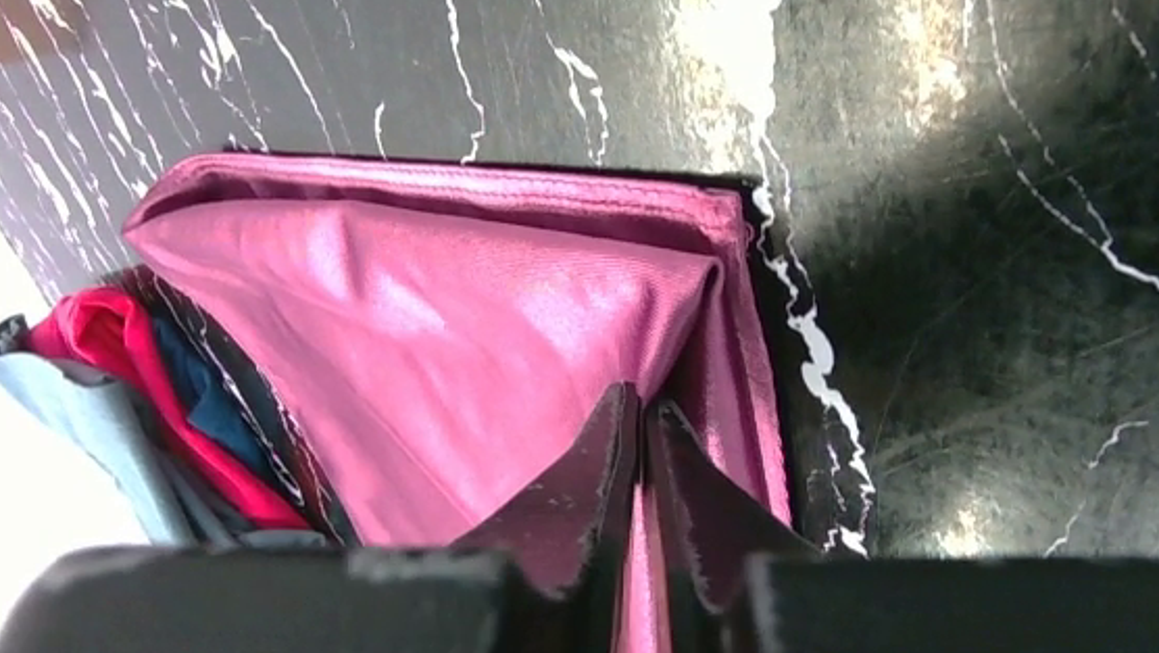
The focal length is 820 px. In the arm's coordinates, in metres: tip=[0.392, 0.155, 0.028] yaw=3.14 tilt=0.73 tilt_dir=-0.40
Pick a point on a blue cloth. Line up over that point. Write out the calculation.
Blue cloth: at (211, 409)
Where the gripper would land: (649, 402)
Error right in the image ≈ -0.296 m
Error up in the image ≈ -0.174 m
Image right, in the arm's axes = (cos(yaw), sin(yaw)) = (cos(3.14), sin(3.14)) = (-1.000, 0.002)
Image up, in the arm's axes = (-sin(yaw), cos(yaw)) = (-0.002, -1.000)
Move = error right × image right + error up × image up = -0.296 × (-1.000, 0.002) + (-0.174) × (-0.002, -1.000) = (0.296, 0.173) m
Target = tip + move = (0.392, 0.155) + (0.296, 0.173) = (0.688, 0.328) m
Length of the move = √(0.296² + 0.173²) = 0.343 m
Lined up before moving (within 0.02 m)? 0.343 ≥ 0.02, so no
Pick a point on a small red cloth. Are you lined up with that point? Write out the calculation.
Small red cloth: at (101, 328)
Where the gripper would land: (649, 402)
Error right in the image ≈ -0.350 m
Error up in the image ≈ -0.138 m (as if seen from straight overhead; perspective puts the point's pixel above the landing spot)
Image right, in the arm's axes = (cos(yaw), sin(yaw)) = (cos(3.14), sin(3.14)) = (-1.000, 0.002)
Image up, in the arm's axes = (-sin(yaw), cos(yaw)) = (-0.002, -1.000)
Move = error right × image right + error up × image up = -0.350 × (-1.000, 0.002) + (-0.138) × (-0.002, -1.000) = (0.350, 0.137) m
Target = tip + move = (0.392, 0.155) + (0.350, 0.137) = (0.742, 0.292) m
Length of the move = √(0.350² + 0.137²) = 0.376 m
Lined up (within 0.02 m)? 0.376 ≥ 0.02, so no
